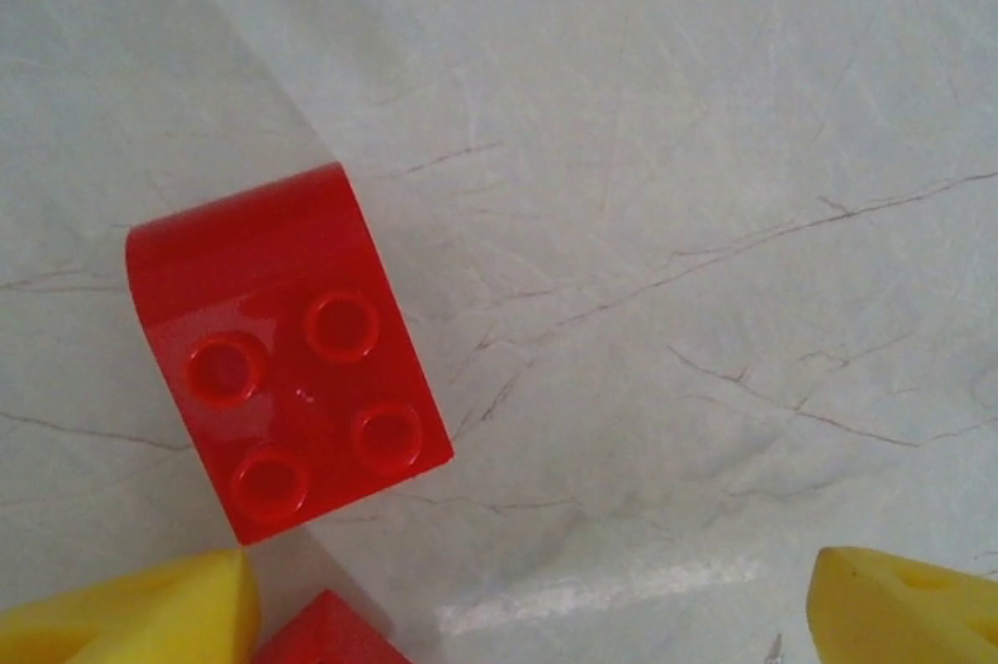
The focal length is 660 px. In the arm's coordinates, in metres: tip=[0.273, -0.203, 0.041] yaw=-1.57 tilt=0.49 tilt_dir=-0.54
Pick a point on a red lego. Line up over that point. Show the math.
Red lego: at (284, 359)
Going straight down, the gripper lands at: (495, 530)
Gap right in the picture ≈ -0.032 m
Gap up in the picture ≈ 0.033 m
Picture right, in the arm's axes = (cos(yaw), sin(yaw)) = (cos(-1.57), sin(-1.57)) = (0.001, -1.000)
Picture up, in the arm's axes = (-sin(yaw), cos(yaw)) = (1.000, 0.001)
Move = gap right × picture right + gap up × picture up = -0.032 × (0.001, -1.000) + 0.033 × (1.000, 0.001) = (0.033, 0.032) m
Target = tip + move = (0.273, -0.203) + (0.033, 0.032) = (0.306, -0.171) m
Distance to move = √(0.033² + 0.032²) = 0.046 m
Lined up to begin with (within 0.02 m)? 0.046 ≥ 0.02, so no
